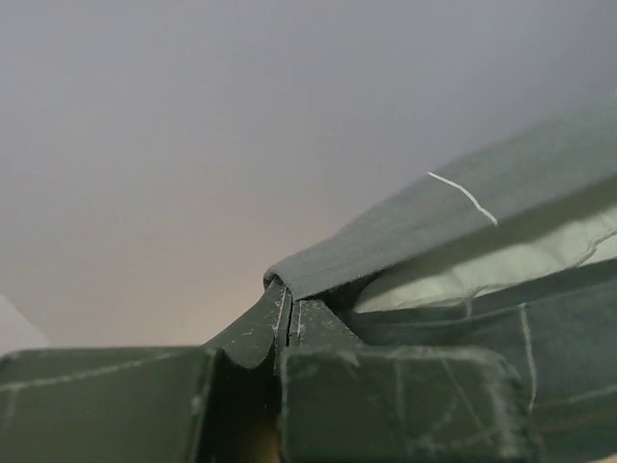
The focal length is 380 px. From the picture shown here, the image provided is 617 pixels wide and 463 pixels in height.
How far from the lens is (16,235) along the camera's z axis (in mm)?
534

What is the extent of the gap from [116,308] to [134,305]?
3.0cm

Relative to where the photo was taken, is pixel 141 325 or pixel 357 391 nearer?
pixel 357 391

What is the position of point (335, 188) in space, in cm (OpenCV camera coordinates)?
(4.2, -8.6, 67.5)

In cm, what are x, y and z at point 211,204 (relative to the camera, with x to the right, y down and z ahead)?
(-16.1, -5.3, 60.9)

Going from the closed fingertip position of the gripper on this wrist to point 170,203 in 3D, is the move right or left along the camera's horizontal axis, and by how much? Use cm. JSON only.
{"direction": "left", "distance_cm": 21.3}

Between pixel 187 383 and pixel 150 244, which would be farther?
pixel 150 244

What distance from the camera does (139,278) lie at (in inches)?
25.32

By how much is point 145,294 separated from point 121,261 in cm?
8.2

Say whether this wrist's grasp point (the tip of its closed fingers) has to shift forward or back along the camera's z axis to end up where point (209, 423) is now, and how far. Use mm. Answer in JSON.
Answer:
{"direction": "back", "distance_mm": 110}

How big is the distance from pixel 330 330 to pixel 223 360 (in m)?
0.049

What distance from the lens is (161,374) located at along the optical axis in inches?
1.28

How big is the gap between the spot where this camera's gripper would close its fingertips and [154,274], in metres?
0.568

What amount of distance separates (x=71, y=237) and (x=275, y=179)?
32.1 centimetres

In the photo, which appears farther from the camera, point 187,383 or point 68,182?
point 68,182

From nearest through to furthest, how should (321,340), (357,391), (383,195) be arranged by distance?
(357,391)
(321,340)
(383,195)

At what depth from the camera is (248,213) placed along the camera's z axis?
64.4 cm

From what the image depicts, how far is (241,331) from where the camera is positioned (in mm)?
86

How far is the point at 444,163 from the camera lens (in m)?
0.729

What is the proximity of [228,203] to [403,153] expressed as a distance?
322 millimetres

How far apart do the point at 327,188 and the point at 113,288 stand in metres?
0.406

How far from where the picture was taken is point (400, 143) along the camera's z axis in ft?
2.188

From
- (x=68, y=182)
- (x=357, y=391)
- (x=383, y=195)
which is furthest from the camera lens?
(x=383, y=195)

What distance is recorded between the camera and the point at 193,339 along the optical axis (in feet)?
2.528

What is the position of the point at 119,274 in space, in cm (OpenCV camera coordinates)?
(-32.1, 6.2, 62.6)

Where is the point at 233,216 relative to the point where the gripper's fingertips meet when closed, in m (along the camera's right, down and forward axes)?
(-0.125, -0.051, 0.487)

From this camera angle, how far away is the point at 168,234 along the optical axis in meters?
0.615
